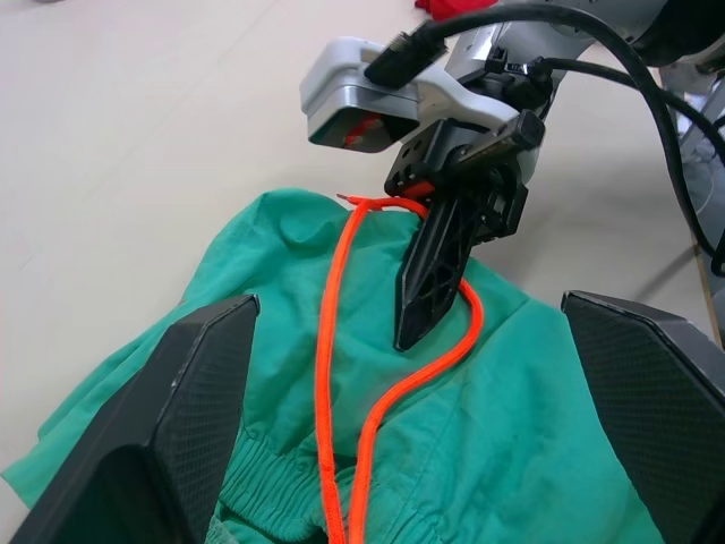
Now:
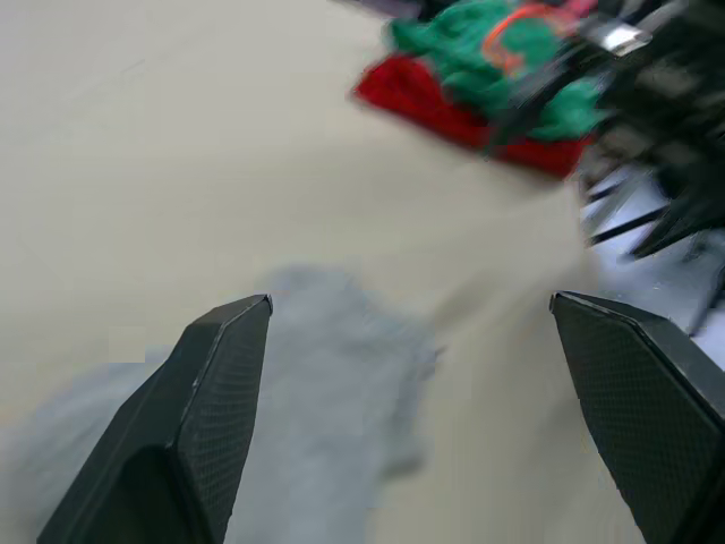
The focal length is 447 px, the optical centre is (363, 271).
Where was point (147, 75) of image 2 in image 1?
[270, 51]
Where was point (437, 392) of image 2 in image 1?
[531, 215]
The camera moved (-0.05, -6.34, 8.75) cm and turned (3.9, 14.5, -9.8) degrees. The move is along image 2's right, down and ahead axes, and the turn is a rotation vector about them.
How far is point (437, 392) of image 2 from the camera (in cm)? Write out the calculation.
Same point in image 1: (531, 215)
Lens distortion: small
Without the rotation = (531, 215) rotated by (-3.9, -14.5, 9.8) degrees = (415, 266)
Shift in y = 266 − 392 = -126 px
Pixels from centre = 266 − 271 = -5 px
Depth = (focal length × move down − pixels from centre × move ahead) ÷ shift = (447 × (-6.34) − (-5) × 8.75) ÷ (-126) = (-2833.98 − (-43.75)) ÷ (-126) = -2790.23 ÷ (-126) = 22.1 cm
